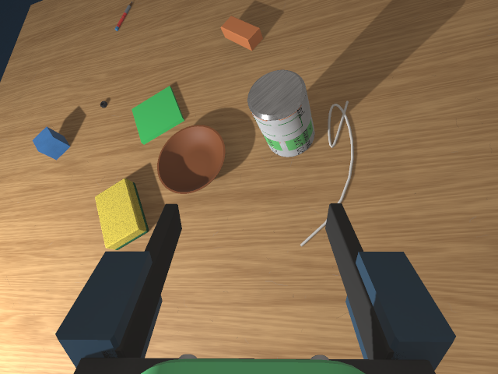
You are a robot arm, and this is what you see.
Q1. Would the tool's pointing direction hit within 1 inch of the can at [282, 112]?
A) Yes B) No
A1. B) No

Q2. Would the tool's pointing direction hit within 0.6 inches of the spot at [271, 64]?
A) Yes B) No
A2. B) No

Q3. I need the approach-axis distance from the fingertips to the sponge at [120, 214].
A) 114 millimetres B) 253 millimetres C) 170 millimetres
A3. B) 253 millimetres

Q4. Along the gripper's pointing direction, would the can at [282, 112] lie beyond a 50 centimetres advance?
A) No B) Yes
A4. A) No

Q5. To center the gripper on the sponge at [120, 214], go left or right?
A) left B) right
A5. A) left

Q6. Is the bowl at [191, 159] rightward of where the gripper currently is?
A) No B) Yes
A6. A) No

